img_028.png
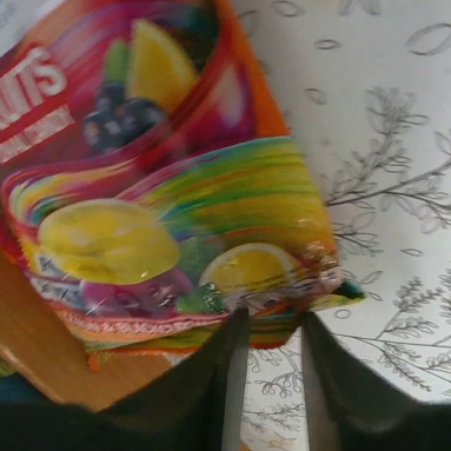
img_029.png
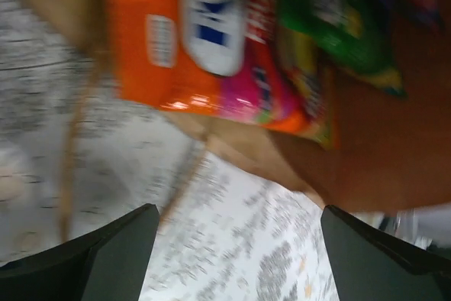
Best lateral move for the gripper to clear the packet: left.
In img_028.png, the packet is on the left.
